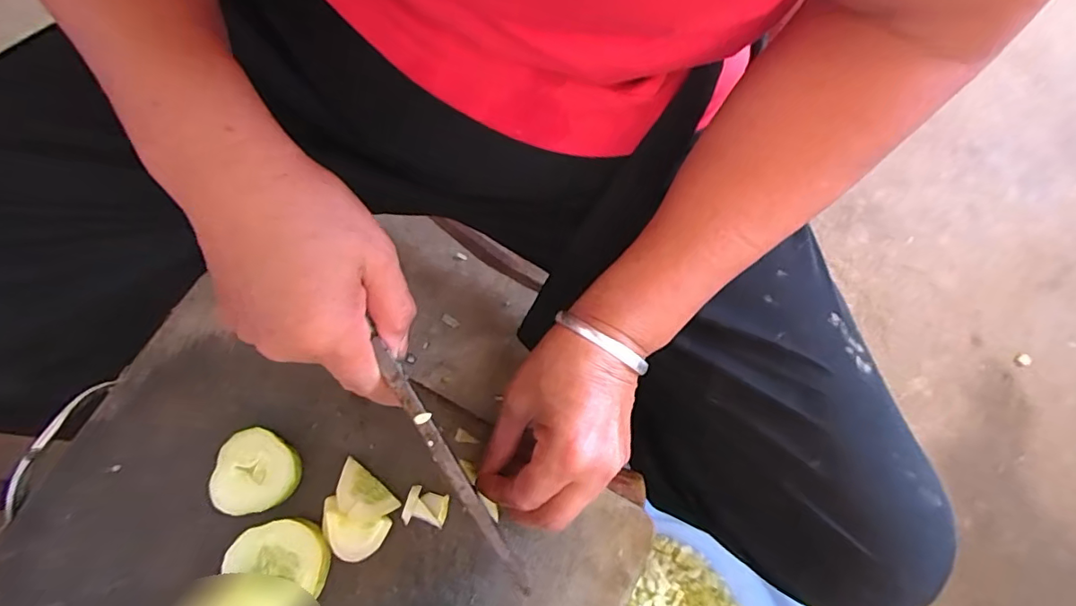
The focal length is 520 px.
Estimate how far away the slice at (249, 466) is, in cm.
32.4
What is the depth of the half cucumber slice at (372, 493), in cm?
31.9
